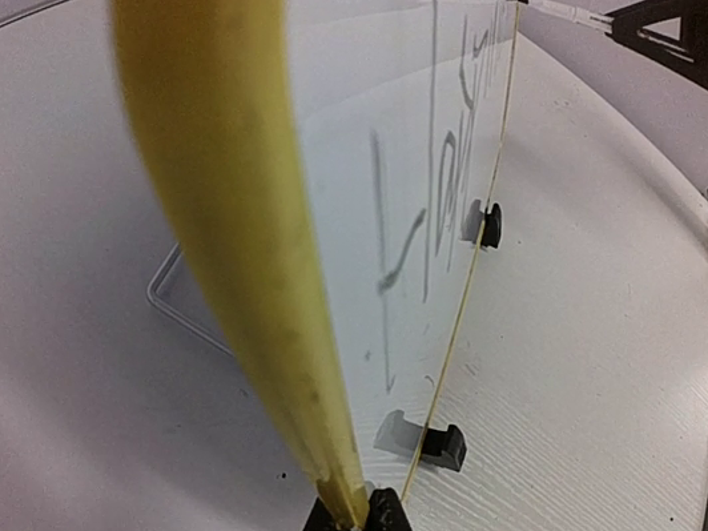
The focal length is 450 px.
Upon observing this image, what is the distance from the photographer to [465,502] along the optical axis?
20.5 centimetres

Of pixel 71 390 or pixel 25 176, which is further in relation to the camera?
pixel 25 176

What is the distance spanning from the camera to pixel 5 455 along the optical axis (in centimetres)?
14.5

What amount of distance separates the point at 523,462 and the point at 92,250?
261 mm

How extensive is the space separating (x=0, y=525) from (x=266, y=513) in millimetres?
121

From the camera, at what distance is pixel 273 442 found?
193 mm

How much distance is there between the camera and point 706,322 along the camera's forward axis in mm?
377

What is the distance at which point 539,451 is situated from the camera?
234mm

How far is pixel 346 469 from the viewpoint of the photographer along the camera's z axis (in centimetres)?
6.4

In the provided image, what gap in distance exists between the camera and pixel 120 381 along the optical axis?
0.18m

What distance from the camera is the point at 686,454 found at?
10.68 inches

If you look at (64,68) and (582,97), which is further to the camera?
(582,97)

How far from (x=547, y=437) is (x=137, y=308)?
0.24 meters

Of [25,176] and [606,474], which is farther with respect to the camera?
[606,474]

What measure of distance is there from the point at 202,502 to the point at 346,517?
12.8 centimetres

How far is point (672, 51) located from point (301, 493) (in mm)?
317

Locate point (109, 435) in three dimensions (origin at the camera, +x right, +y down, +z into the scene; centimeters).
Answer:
(-10.7, 7.4, 16.9)

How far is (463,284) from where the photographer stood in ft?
0.94

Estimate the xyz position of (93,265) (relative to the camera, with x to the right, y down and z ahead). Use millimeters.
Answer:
(-133, 0, 207)

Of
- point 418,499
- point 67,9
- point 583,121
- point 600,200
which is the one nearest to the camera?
point 418,499

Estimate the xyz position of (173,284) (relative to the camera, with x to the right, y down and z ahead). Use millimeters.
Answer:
(-91, 9, 217)

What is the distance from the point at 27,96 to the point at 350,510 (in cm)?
33.0

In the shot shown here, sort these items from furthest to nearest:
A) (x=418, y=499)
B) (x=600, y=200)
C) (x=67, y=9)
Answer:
1. (x=600, y=200)
2. (x=67, y=9)
3. (x=418, y=499)
